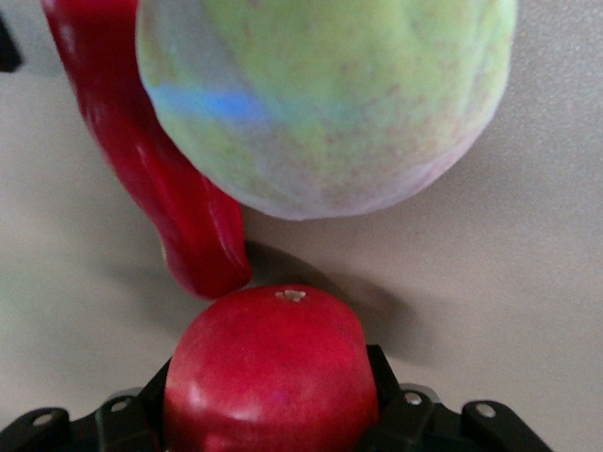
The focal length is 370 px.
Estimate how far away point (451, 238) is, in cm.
12.9
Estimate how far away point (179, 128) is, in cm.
7.0
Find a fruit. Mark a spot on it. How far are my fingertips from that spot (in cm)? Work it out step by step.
Where the fingertips would meet: at (279, 360), depth ≈ 16.4 cm
Fruit: at (270, 374), depth ≈ 10.1 cm
Forward = object depth − fingertip depth = 10.1 − 16.4 = -6.3 cm
Right of the fingertips ≈ 0.2 cm
Down from the fingertips ≈ -1.9 cm
Straight-line distance = √(forward² + right² + down²) = √((-6.3)² + 0.2² + (-1.9)²) = 6.6 cm
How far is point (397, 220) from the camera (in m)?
0.131
